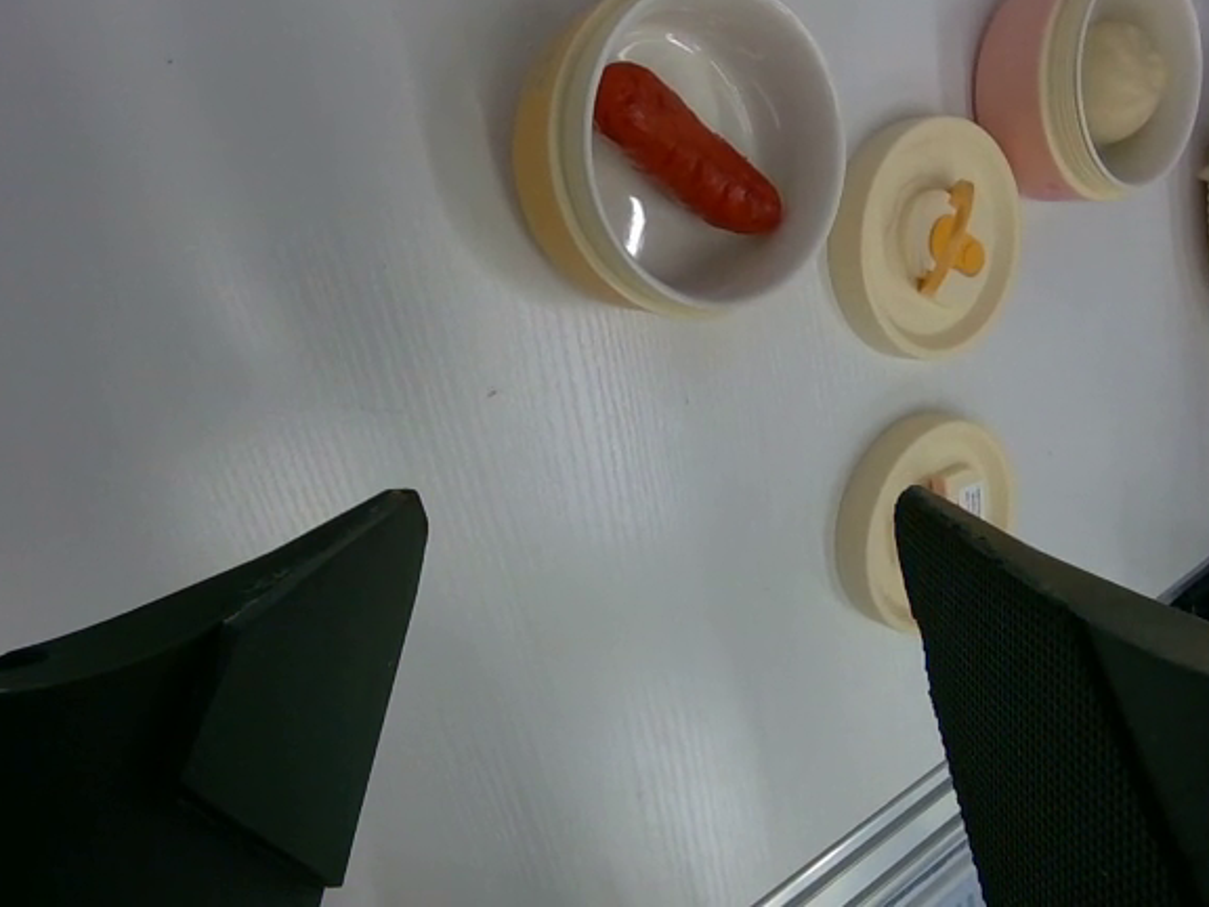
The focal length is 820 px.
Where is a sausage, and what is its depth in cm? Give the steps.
Location: (643, 114)
Opposite edges: (659, 181), (707, 129)
Apparent span = √((707 - 659)² + (181 - 129)²) = 71 px
True span ≈ 2.4 cm
Depth = focal length × true span / apparent span = 820 × 2.4 / 71 = 27.7 cm
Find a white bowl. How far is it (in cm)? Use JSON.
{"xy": [716, 36], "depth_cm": 29.9}
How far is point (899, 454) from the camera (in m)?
0.399
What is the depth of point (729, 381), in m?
0.357
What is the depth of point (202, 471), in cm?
25.5
